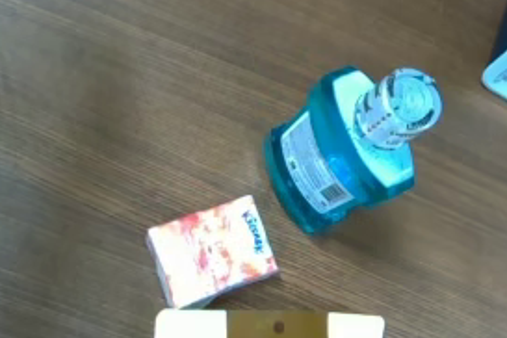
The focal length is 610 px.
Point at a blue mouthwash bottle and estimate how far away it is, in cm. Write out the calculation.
Pixel: (338, 151)
Edge pixels: (326, 77), (384, 200)
Apparent span = sqrt((384 - 326)^2 + (200 - 77)^2) = 136 px
Actual span ≈ 7.2 cm
Distance from the camera = focal length * actual span / apparent span = 610 * 7.2 / 136 = 32.3 cm
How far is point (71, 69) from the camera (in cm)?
42.2
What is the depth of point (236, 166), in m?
0.433
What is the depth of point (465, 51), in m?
0.518
